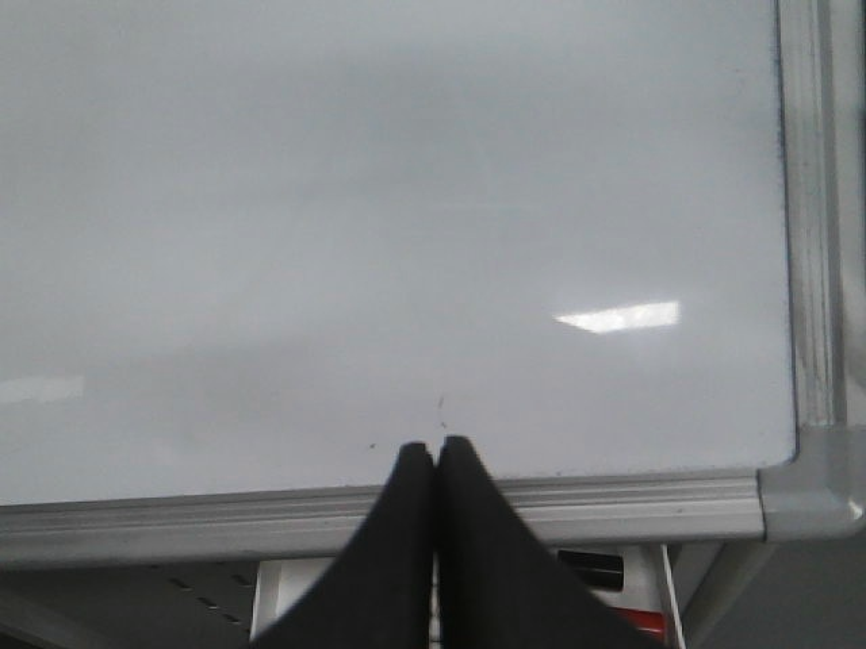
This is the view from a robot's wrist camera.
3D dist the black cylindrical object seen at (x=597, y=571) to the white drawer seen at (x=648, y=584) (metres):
0.026
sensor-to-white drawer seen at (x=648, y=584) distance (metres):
0.319
